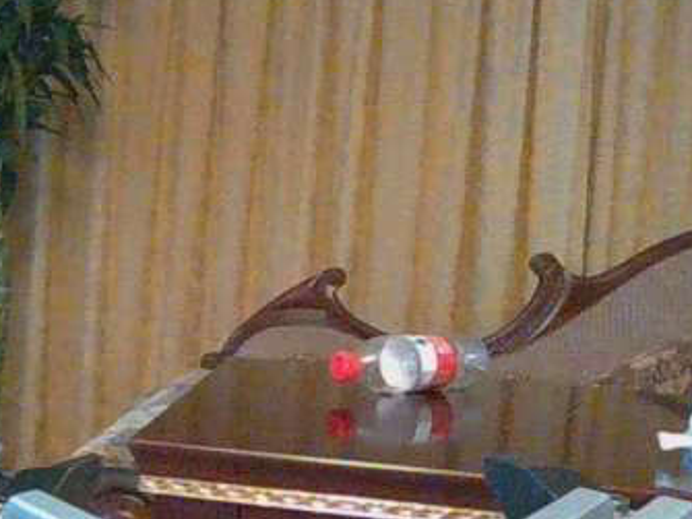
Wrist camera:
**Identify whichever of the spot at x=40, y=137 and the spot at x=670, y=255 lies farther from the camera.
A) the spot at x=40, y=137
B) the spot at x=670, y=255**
A

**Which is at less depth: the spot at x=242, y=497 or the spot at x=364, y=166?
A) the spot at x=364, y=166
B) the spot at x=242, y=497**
B

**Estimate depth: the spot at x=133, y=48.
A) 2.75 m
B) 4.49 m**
A

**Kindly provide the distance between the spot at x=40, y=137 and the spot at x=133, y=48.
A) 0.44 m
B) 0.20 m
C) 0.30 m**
A

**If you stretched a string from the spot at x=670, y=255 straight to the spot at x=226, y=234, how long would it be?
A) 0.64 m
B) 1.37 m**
B

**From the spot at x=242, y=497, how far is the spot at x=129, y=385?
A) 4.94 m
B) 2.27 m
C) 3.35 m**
B

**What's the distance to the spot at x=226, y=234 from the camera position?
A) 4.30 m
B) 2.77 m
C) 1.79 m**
B

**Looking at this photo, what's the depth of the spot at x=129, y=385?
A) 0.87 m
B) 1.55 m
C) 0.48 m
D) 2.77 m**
D

